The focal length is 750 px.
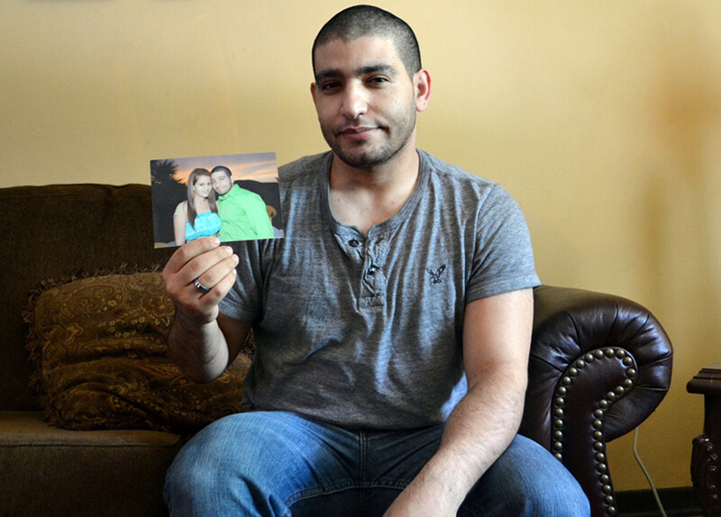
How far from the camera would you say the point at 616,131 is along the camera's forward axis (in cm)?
207

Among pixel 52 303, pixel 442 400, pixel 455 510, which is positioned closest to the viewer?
pixel 455 510

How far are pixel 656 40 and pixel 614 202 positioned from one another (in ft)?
1.50

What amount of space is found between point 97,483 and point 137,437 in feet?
0.34

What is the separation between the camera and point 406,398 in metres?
1.27

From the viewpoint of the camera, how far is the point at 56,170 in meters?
2.05

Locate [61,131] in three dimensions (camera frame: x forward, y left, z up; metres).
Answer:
(2.04, 0.81, 0.34)

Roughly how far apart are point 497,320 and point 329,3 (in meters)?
1.17

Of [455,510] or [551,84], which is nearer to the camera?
[455,510]

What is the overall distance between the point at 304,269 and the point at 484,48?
1051 millimetres

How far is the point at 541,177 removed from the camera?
6.82 ft

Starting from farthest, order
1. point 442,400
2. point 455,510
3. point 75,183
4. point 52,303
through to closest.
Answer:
1. point 75,183
2. point 52,303
3. point 442,400
4. point 455,510

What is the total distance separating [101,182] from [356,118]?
1.02 meters

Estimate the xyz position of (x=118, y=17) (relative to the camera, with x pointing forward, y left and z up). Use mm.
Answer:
(2023, 649, 646)

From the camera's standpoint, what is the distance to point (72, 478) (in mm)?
1315

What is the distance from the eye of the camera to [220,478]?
105cm

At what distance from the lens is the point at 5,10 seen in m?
2.02

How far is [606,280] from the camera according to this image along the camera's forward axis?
2.08m

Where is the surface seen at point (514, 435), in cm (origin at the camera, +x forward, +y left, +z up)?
(117, -24, -27)

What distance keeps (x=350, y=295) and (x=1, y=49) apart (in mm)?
1358

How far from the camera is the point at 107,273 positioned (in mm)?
1780

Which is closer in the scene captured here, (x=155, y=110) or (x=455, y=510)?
(x=455, y=510)
